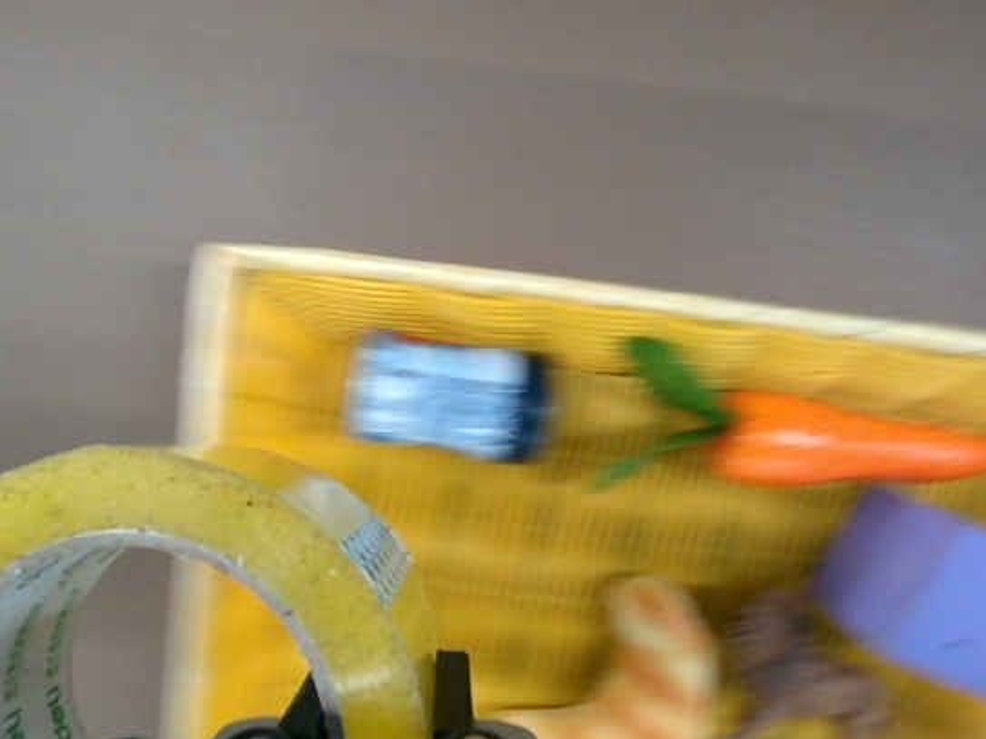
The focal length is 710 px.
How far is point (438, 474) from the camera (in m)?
0.332
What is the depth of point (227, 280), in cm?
25.2
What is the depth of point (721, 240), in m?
0.314
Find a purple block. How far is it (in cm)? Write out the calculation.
Location: (930, 591)
Edges: (901, 667), (961, 516)
Size in pixels = sqrt((961 - 901)^2 + (667 - 516)^2) = 162 px
Real size ≈ 6.5 cm
Distance = focal length * real size / size in pixels = 710 * 6.5 / 162 = 28.5 cm
